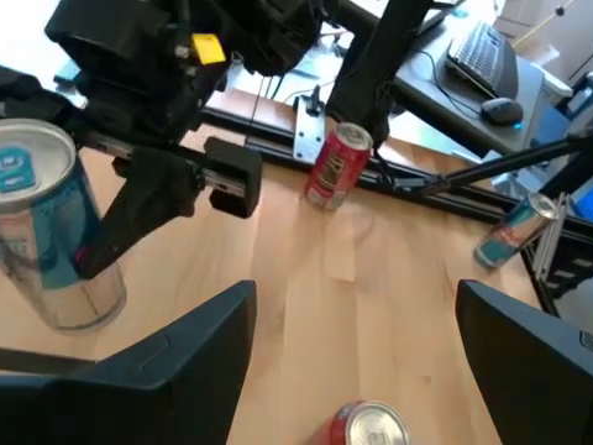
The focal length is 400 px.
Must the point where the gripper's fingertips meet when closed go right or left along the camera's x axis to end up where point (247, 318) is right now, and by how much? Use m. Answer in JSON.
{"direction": "left", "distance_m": 0.027}

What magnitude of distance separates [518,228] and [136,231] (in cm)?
54.0

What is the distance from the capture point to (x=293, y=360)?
43.8 cm

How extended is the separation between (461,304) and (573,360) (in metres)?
0.039

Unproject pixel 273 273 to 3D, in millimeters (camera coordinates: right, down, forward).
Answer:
(-28, 64, 503)

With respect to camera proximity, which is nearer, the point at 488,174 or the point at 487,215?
the point at 488,174

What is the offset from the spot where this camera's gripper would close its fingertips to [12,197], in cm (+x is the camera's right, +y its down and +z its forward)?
(-13.3, -3.1, 6.1)

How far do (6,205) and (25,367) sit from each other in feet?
0.706

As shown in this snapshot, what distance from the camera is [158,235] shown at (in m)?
0.442

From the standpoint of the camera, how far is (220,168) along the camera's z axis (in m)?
0.246

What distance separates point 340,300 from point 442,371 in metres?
0.154

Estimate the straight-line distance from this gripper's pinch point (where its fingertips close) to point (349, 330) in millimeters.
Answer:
393

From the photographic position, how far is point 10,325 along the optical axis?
1.104 ft

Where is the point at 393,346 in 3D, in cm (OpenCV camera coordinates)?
(12.0, 15.4, 48.7)

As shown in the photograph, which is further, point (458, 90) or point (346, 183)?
point (458, 90)

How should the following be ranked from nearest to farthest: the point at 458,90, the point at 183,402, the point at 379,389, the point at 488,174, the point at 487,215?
the point at 183,402 → the point at 379,389 → the point at 488,174 → the point at 487,215 → the point at 458,90

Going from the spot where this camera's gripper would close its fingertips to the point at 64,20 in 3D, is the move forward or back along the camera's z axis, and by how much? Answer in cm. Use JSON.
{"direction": "forward", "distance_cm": 9.9}

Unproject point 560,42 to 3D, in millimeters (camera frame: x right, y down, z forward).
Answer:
(1975, -1347, 2880)

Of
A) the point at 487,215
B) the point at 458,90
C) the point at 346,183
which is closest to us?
the point at 346,183

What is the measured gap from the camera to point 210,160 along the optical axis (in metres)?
0.246

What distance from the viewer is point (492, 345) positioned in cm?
8.4

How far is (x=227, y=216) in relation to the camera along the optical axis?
0.536m

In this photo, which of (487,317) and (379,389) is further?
(379,389)

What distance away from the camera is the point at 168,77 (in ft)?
0.760

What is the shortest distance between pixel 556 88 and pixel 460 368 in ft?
5.197

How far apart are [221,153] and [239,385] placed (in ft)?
0.581

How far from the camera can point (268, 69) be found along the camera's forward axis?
0.324m
